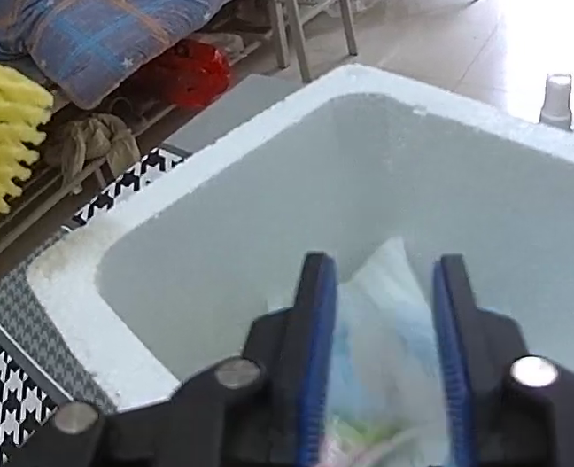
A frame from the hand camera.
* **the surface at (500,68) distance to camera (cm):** 197
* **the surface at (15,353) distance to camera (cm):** 36
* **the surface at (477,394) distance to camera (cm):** 8
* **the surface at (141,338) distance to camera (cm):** 20
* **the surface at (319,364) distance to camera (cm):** 9
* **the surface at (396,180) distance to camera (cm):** 24
